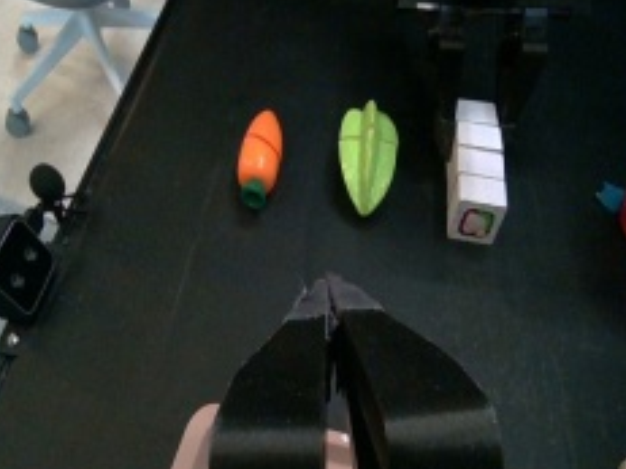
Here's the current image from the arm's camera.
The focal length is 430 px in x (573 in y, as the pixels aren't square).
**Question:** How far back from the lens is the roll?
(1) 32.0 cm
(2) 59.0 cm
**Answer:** (1) 32.0 cm

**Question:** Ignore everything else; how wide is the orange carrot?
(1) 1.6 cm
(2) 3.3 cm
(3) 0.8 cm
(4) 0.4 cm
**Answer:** (2) 3.3 cm

